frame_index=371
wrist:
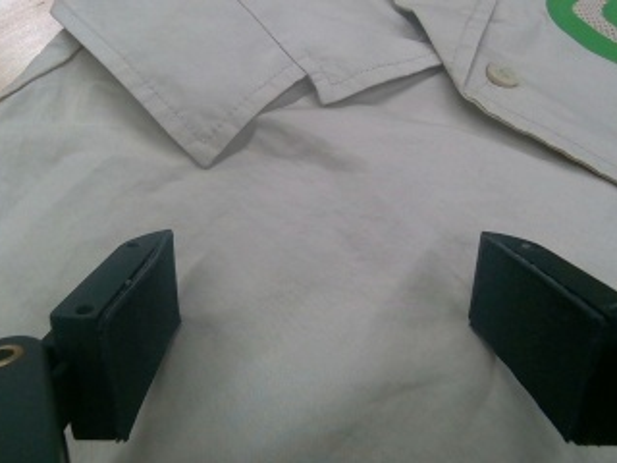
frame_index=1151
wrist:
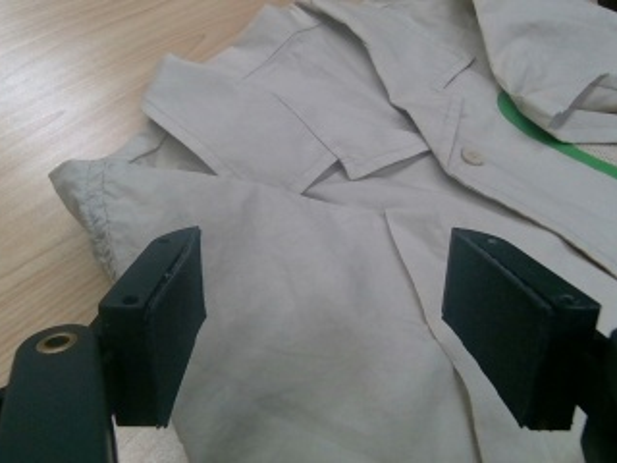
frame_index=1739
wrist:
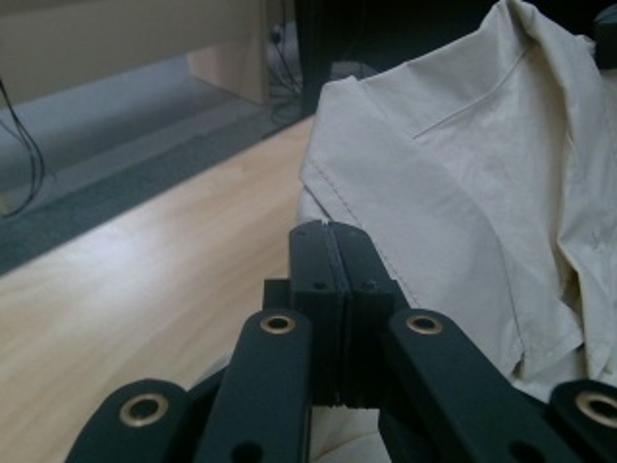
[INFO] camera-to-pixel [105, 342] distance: 0.241 m
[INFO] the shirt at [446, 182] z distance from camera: 0.165 m
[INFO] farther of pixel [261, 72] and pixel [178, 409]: pixel [261, 72]
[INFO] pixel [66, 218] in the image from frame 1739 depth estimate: 1.305 m
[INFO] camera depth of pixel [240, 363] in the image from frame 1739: 0.062 m
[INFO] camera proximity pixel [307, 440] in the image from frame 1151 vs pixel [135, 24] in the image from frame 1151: pixel [307, 440] in the image from frame 1151
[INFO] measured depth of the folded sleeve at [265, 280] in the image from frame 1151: 0.137 m
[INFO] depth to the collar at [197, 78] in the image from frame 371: 0.120 m
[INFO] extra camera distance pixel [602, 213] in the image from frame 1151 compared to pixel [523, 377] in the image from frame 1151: 0.107 m
